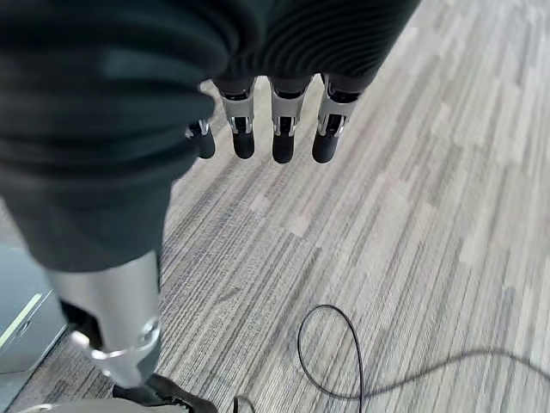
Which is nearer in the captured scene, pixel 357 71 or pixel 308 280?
pixel 357 71

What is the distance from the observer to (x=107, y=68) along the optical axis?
4.2 centimetres

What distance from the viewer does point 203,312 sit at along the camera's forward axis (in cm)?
52.2

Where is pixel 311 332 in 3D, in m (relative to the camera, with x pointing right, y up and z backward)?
(0.098, -0.217, -0.520)

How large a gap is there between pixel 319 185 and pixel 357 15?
603 mm

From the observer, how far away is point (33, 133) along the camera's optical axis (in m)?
0.044

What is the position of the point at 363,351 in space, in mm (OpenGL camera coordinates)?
(195, -251, -516)

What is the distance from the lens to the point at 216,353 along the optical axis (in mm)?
495

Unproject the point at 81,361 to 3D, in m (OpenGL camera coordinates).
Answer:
(-0.316, -0.251, -0.480)

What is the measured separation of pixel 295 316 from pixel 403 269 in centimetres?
25.9

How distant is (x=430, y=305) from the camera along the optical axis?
0.560 m

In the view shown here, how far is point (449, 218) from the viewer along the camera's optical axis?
644 mm

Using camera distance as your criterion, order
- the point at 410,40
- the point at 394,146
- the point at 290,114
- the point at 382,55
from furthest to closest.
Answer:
1. the point at 410,40
2. the point at 394,146
3. the point at 290,114
4. the point at 382,55

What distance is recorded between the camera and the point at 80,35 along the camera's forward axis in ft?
0.128

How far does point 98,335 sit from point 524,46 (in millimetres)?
1404

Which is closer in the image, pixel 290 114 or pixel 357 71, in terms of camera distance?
pixel 357 71

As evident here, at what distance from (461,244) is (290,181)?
414 mm

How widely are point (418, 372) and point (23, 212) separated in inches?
25.27

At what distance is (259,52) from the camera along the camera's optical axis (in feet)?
0.219

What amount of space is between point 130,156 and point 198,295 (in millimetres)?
520

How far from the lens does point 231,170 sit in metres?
0.655

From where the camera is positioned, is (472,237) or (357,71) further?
(472,237)

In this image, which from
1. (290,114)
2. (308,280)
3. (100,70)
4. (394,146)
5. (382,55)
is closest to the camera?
(100,70)
